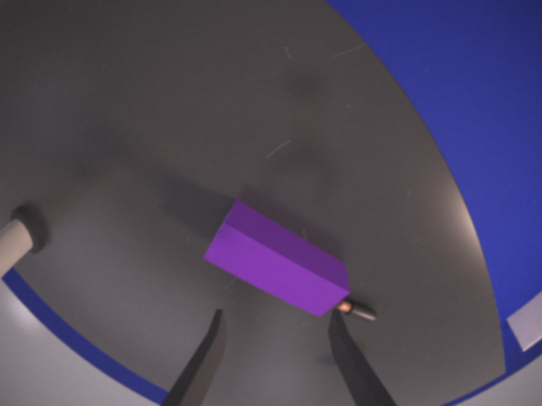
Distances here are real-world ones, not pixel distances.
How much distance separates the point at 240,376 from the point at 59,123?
19.24 inches

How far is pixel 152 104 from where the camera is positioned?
18.2 cm

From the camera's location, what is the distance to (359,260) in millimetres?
226

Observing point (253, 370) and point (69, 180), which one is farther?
point (253, 370)

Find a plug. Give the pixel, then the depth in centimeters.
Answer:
(357, 311), 23.9 centimeters

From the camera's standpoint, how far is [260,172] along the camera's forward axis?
19.9cm

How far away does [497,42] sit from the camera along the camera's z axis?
0.500 meters

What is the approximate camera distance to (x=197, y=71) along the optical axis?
167 millimetres

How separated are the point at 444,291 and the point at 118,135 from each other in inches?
15.59

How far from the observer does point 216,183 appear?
0.684ft

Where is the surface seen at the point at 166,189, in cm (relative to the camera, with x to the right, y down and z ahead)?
(-9.8, -1.3, 21.8)

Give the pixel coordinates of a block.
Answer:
(278,261)

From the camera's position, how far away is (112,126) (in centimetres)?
19.5

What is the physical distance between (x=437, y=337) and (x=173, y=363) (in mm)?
488

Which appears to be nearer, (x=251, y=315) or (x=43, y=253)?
(x=251, y=315)

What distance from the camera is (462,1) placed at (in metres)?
0.469

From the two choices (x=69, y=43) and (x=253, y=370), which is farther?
(x=253, y=370)

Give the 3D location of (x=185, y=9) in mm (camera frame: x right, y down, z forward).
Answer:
(-68, -152, 144)

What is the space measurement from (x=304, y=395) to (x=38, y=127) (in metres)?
0.648
